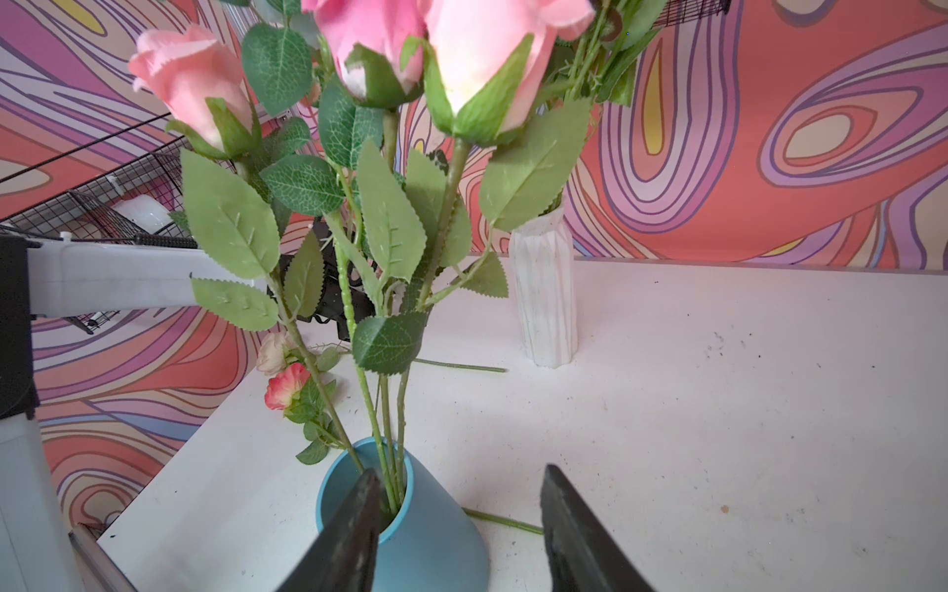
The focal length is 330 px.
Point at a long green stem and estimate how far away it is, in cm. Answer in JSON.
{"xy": [274, 278], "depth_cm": 20.7}
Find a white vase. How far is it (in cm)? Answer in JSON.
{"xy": [541, 241], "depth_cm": 39.1}
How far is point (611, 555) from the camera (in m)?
0.06
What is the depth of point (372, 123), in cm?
16.9
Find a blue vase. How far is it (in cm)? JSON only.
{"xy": [432, 551], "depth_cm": 24.2}
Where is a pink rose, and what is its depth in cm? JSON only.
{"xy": [185, 66], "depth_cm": 16.2}
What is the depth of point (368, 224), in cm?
14.2
